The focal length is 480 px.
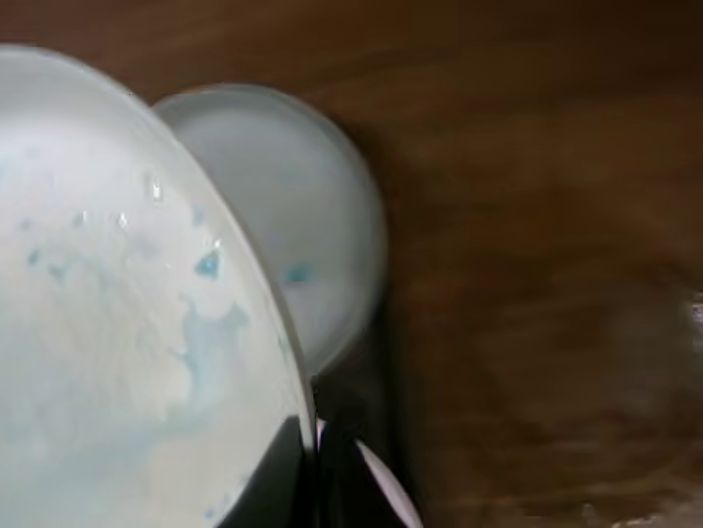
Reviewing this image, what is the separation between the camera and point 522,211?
28.8 centimetres

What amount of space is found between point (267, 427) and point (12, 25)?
0.398 metres

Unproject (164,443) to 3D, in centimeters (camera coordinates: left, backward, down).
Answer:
(4.9, -12.0, 4.7)

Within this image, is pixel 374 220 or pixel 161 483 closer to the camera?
pixel 161 483

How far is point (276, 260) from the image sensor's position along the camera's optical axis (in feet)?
0.953

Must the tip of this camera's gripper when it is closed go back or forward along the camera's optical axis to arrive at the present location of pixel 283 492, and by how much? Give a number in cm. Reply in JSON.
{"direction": "back", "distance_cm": 3.2}

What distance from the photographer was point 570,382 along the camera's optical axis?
0.910ft

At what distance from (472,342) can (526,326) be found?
3.2 cm

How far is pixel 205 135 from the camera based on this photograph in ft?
0.982

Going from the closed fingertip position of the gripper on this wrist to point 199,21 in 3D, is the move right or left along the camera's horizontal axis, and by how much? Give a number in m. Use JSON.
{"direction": "left", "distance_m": 0.098}

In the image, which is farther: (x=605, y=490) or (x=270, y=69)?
(x=270, y=69)

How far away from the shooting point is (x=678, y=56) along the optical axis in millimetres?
285

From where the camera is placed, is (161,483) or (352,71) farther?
(352,71)

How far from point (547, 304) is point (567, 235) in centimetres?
4.2

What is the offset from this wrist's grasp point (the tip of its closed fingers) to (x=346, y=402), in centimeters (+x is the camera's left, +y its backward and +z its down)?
(-0.4, -19.5, 5.0)

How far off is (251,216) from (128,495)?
0.192 m

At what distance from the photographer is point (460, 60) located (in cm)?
29.9

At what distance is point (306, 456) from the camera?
0.078m

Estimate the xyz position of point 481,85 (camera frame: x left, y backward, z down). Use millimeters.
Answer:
(-79, -296, -109)

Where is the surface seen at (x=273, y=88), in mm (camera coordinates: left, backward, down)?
(52, -310, -116)

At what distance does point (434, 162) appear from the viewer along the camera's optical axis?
0.296 metres

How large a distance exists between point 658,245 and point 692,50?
11.4 centimetres

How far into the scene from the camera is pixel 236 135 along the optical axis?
29.5 cm

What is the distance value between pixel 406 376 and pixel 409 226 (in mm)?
90

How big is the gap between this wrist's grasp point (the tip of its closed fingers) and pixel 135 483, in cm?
6.4
